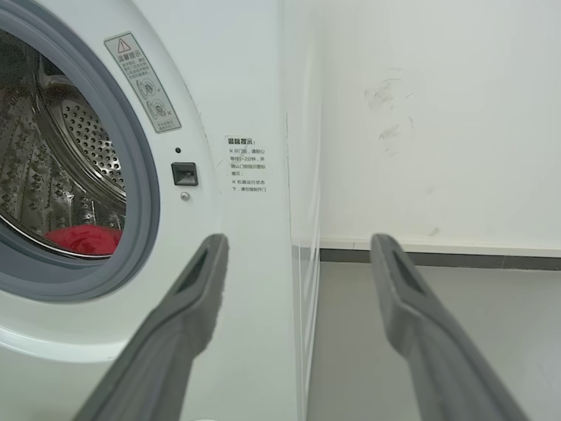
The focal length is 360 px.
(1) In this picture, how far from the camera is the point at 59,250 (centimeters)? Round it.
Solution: 53
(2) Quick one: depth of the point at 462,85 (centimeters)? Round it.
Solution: 80
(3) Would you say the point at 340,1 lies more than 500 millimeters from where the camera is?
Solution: yes
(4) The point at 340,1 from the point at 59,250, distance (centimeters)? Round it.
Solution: 71
